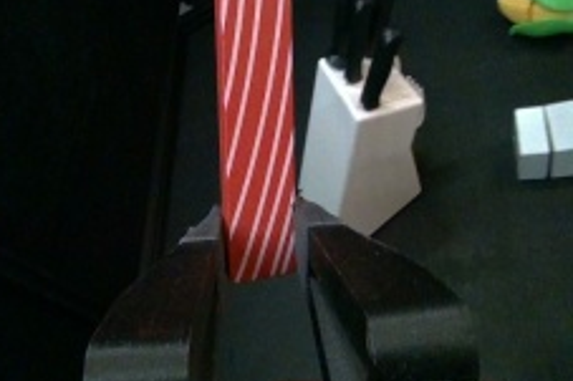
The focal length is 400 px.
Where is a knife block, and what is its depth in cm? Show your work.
Location: (359, 165)
Opposite edges: (305, 143), (409, 150)
Size in pixels = √((409 - 305)² + (150 - 143)²) = 104 px
Actual size ≈ 9.9 cm
Distance from the camera = focal length · actual size / size in pixels = 400 · 9.9 / 104 = 38.1 cm
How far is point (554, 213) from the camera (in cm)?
34.5
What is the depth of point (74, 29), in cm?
53.8
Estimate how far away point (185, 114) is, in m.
0.67
